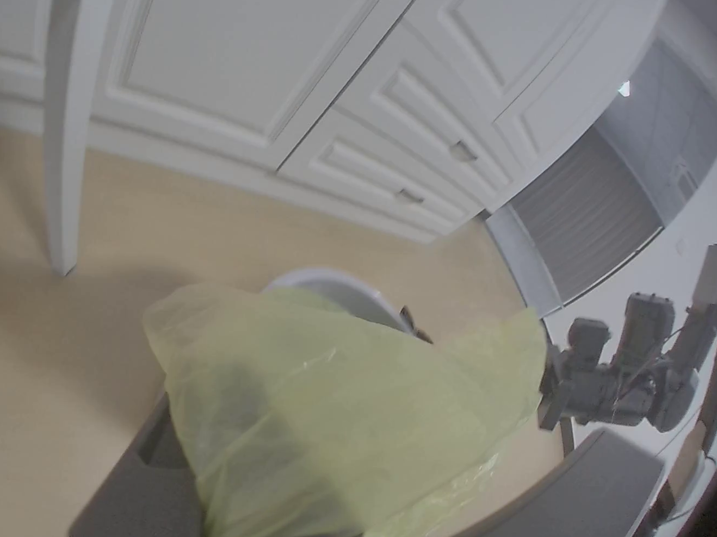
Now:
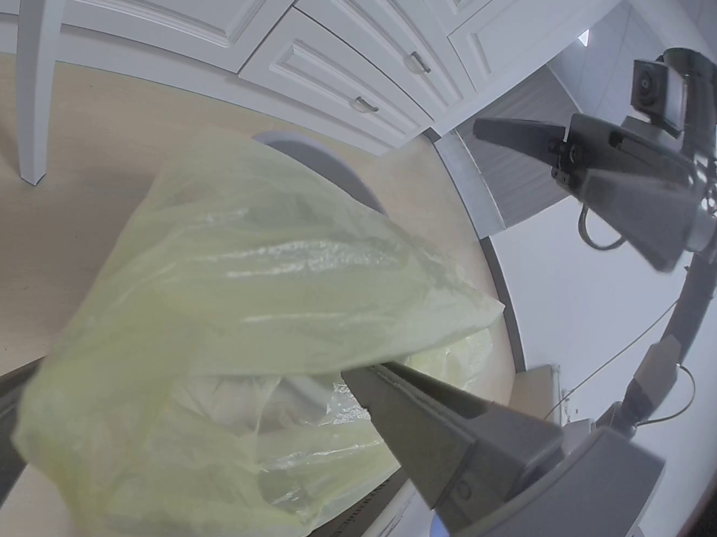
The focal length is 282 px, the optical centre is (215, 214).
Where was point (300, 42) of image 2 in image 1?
[340, 139]
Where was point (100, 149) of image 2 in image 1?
[134, 245]
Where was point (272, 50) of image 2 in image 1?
[312, 148]
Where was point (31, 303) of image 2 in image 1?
[46, 391]
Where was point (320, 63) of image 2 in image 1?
[361, 159]
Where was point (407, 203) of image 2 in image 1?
[455, 293]
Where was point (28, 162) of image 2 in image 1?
[57, 253]
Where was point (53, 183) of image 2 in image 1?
[83, 277]
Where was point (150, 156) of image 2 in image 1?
[182, 255]
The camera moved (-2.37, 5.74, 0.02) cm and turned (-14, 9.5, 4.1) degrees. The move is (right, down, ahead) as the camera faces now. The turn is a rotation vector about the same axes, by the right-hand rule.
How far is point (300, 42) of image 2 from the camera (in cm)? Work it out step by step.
In image 1: (340, 139)
Lens distortion: too large to triangulate
Estimated depth: about 49.3 cm
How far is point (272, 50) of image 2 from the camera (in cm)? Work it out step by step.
In image 1: (312, 148)
Lens distortion: too large to triangulate
Estimated depth: about 50.6 cm
